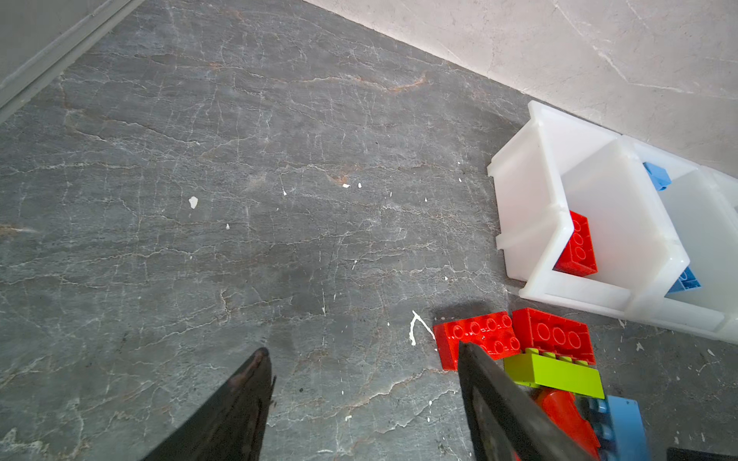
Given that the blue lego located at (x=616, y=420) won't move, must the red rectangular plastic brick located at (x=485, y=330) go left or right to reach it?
right
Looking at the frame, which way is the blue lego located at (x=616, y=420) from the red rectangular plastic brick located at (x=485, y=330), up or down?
down
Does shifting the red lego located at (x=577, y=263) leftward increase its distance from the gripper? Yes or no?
no
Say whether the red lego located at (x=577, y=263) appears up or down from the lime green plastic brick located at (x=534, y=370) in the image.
up
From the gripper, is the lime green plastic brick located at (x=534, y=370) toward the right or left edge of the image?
right
